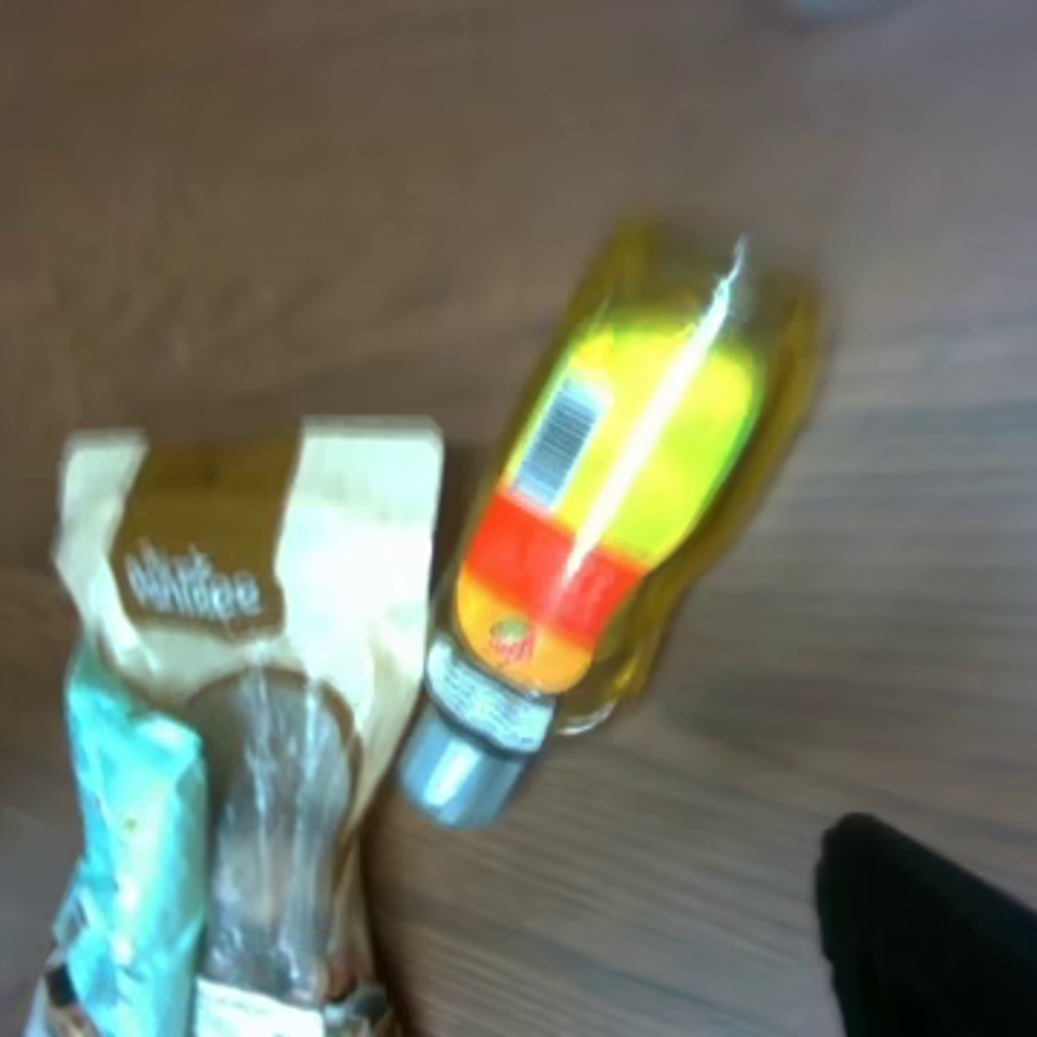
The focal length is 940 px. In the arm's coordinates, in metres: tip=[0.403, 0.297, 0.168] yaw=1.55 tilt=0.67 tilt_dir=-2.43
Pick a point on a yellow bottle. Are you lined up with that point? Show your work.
Yellow bottle: pixel (669, 393)
Spot straight below the gripper: (730, 677)
Offset right in the image: about -0.004 m
Offset up in the image: about 0.069 m
Image right, in the arm's axes = (cos(yaw), sin(yaw)) = (cos(1.55), sin(1.55)) = (0.021, 1.000)
Image up, in the arm's axes = (-sin(yaw), cos(yaw)) = (-1.000, 0.021)
Move = offset right * image right + offset up * image up = -0.004 * (0.021, 1.000) + 0.069 * (-1.000, 0.021) = (-0.069, -0.003) m
Goal = tip + move = (0.403, 0.297) + (-0.069, -0.003) = (0.334, 0.294) m
Length of the move = sqrt((-0.069)^2 + (-0.003)^2) = 0.069 m
Lined up (within 0.02 m)? 0.069 >= 0.02, so no
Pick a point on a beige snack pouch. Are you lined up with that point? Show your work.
Beige snack pouch: pixel (246, 545)
Spot straight below the gripper: (730, 677)
Offset right in the image: about -0.128 m
Offset up in the image: about 0.034 m
Image right, in the arm's axes = (cos(yaw), sin(yaw)) = (cos(1.55), sin(1.55)) = (0.021, 1.000)
Image up, in the arm's axes = (-sin(yaw), cos(yaw)) = (-1.000, 0.021)
Move = offset right * image right + offset up * image up = -0.128 * (0.021, 1.000) + 0.034 * (-1.000, 0.021) = (-0.037, -0.127) m
Goal = tip + move = (0.403, 0.297) + (-0.037, -0.127) = (0.366, 0.170) m
Length of the move = sqrt((-0.037)^2 + (-0.127)^2) = 0.132 m
Lined up (within 0.02 m)? 0.132 >= 0.02, so no
